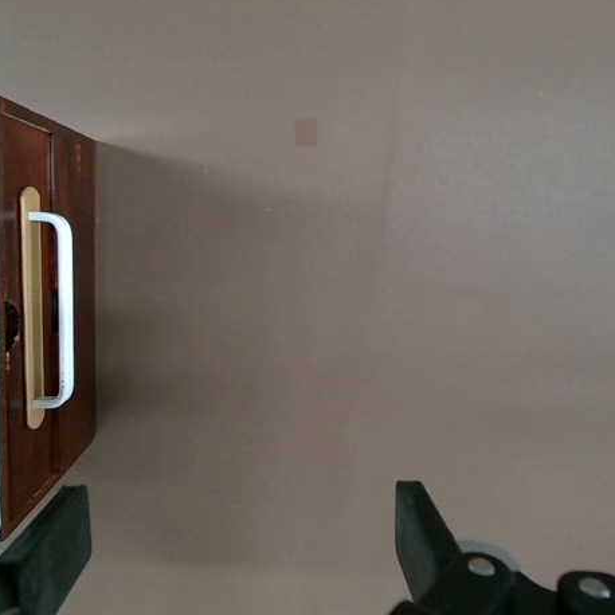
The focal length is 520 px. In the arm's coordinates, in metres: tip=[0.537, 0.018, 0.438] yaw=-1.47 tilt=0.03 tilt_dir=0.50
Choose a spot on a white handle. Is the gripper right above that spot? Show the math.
White handle: pixel (63, 228)
Where the gripper would land: (268, 291)
Gap right in the picture: about -0.166 m
Gap up in the picture: about 0.074 m
Picture right, in the arm's axes = (cos(yaw), sin(yaw)) = (cos(-1.47), sin(-1.47)) = (0.101, -0.995)
Picture up, in the arm's axes = (-sin(yaw), cos(yaw)) = (0.995, 0.101)
Move = gap right * picture right + gap up * picture up = -0.166 * (0.101, -0.995) + 0.074 * (0.995, 0.101) = (0.057, 0.173) m
Goal = tip + move = (0.537, 0.018) + (0.057, 0.173) = (0.594, 0.191) m
Length of the move = sqrt(0.057^2 + 0.173^2) = 0.182 m
Lined up (within 0.02 m)? 0.182 >= 0.02, so no
